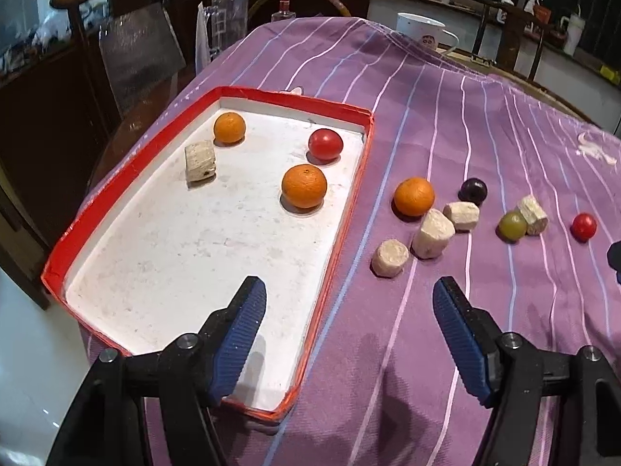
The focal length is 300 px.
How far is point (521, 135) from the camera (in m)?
0.39
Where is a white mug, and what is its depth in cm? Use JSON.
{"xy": [421, 28], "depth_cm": 50.6}
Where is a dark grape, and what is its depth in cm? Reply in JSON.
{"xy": [473, 191], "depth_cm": 26.8}
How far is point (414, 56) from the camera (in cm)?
54.6
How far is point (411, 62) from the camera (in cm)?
54.7
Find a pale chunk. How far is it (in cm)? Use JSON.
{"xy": [391, 257], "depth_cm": 20.1}
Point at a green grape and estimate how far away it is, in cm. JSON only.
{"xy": [512, 225], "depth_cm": 23.9}
